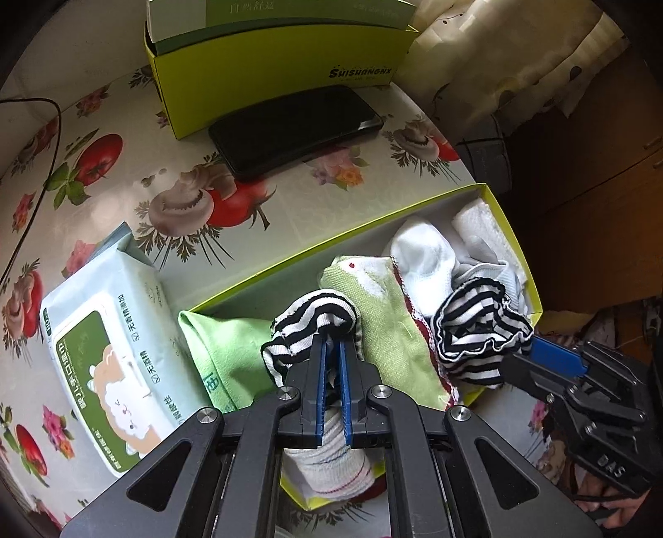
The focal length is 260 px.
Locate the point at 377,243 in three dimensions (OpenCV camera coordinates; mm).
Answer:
(37, -26, 195)

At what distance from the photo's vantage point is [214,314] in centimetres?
14.4

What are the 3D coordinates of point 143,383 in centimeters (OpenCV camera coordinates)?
(-8.8, 5.0, 8.8)

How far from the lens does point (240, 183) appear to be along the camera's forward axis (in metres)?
0.189

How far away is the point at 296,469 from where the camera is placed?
125mm

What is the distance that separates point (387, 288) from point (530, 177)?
0.829 meters

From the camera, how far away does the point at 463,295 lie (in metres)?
0.152

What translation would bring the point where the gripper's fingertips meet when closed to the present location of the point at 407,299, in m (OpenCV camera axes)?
(0.048, -0.021, 0.022)

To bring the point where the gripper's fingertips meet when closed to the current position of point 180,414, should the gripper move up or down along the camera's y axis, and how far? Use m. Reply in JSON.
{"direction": "down", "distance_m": 0.030}

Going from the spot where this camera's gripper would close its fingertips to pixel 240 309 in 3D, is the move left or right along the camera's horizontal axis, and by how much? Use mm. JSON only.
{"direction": "left", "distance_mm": 57}

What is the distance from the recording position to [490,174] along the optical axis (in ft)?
1.672

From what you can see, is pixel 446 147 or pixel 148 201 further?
pixel 446 147

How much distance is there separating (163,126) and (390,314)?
10.55 inches

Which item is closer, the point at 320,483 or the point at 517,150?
the point at 320,483

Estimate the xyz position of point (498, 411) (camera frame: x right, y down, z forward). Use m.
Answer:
(0.182, 0.144, 0.203)

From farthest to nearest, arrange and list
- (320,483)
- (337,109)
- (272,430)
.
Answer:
(337,109) → (320,483) → (272,430)

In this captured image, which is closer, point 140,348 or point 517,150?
point 140,348

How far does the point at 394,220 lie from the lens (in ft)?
0.591

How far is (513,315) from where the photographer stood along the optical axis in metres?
0.135

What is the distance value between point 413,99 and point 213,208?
30.9 cm

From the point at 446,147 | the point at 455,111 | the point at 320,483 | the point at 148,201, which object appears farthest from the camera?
the point at 455,111

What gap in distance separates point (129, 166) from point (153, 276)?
0.130 m

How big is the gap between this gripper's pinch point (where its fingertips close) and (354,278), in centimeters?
3.7

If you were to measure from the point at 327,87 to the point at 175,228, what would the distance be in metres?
0.214

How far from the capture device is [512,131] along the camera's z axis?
1.737ft

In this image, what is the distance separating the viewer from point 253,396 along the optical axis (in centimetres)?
12.5

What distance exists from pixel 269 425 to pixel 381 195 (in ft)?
0.663
